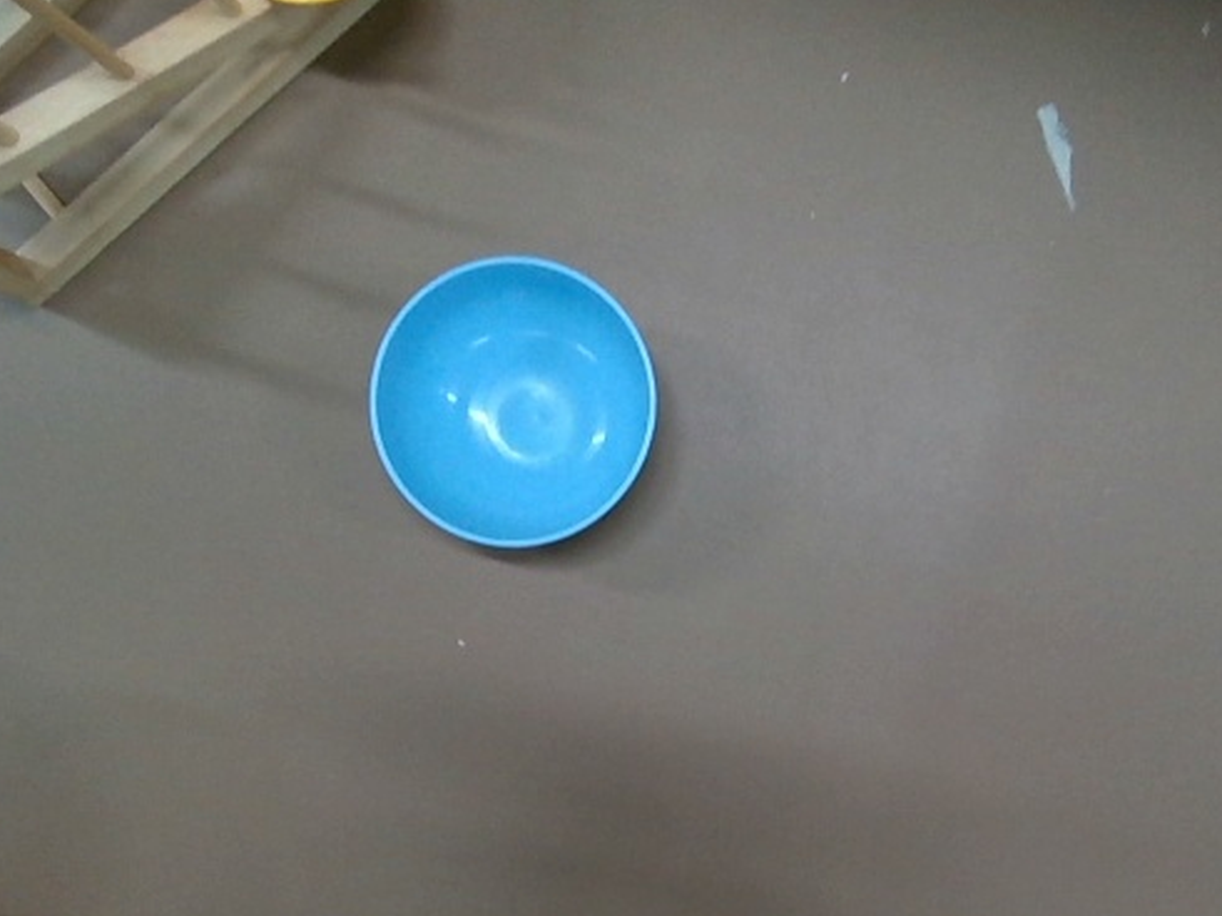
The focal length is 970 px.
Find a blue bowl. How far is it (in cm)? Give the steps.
Position in the image: (513, 382)
Opposite edges: (513, 257), (513, 546)
Apparent span = 546 − 257 = 289 px
Actual span ≈ 13.5 cm
Depth = focal length × actual span / apparent span = 970 × 13.5 / 289 = 45.3 cm
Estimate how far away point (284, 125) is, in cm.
49.6
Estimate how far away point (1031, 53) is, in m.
0.49
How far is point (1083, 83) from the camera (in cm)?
48.7
